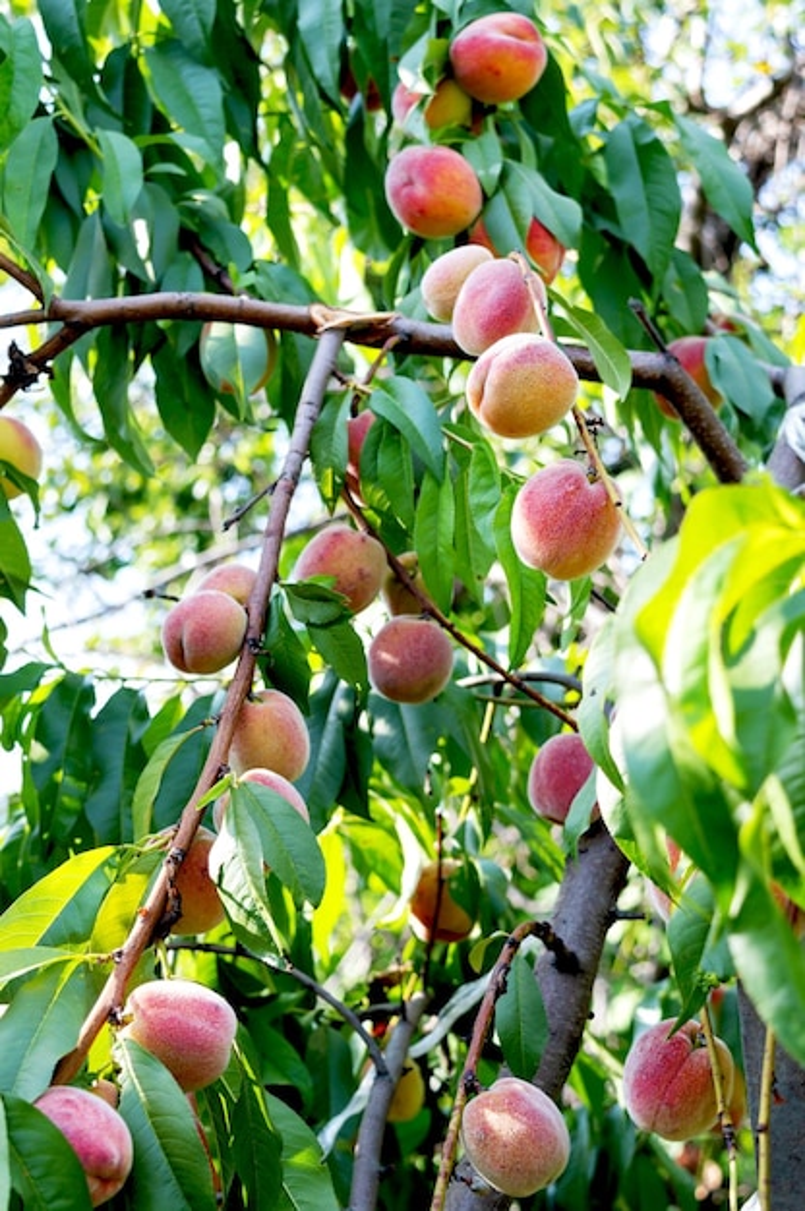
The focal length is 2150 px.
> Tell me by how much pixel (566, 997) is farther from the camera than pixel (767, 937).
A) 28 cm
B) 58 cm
B) 58 cm
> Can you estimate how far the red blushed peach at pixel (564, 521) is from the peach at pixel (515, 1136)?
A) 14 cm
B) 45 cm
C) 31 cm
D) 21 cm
C) 31 cm
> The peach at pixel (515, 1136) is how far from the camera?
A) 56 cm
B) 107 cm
B) 107 cm
